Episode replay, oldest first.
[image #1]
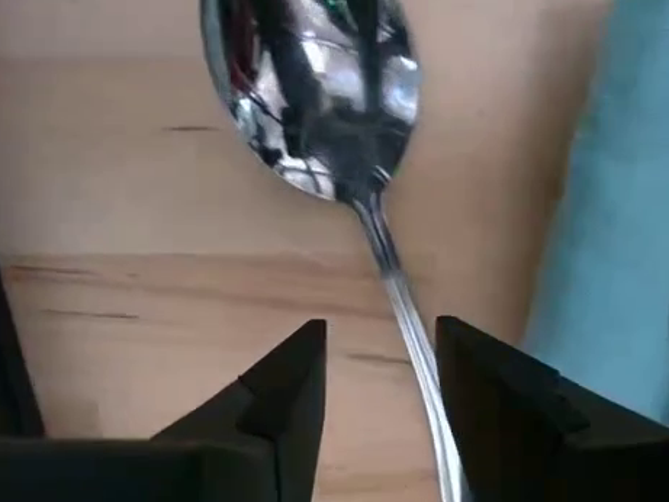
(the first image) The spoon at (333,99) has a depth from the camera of 10.4 cm.
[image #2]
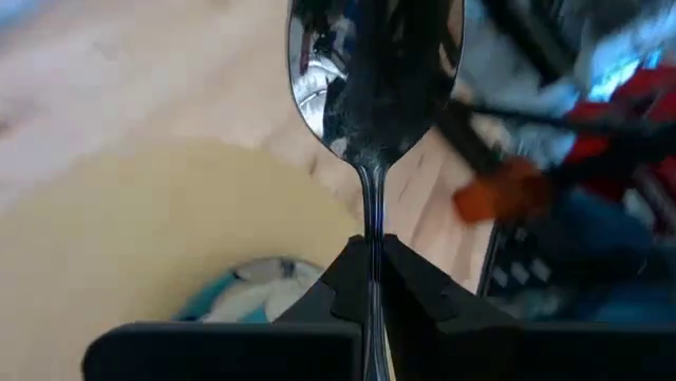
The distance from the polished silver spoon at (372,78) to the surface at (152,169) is 25.9 cm.
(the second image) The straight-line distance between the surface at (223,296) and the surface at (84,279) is 9.6 cm.
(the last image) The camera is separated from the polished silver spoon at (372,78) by 9.4 cm.
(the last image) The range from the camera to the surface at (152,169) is 29.0 cm.
